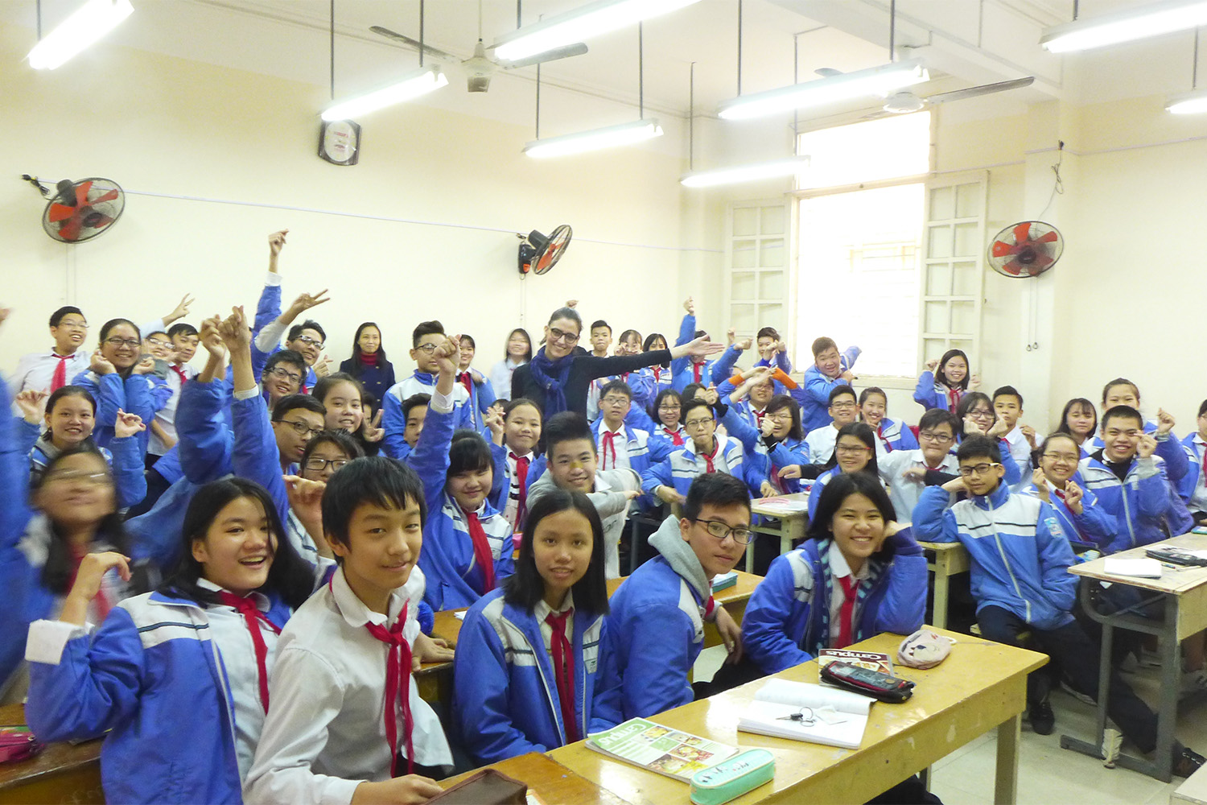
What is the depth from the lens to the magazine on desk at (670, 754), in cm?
152.5
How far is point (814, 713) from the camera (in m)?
1.71
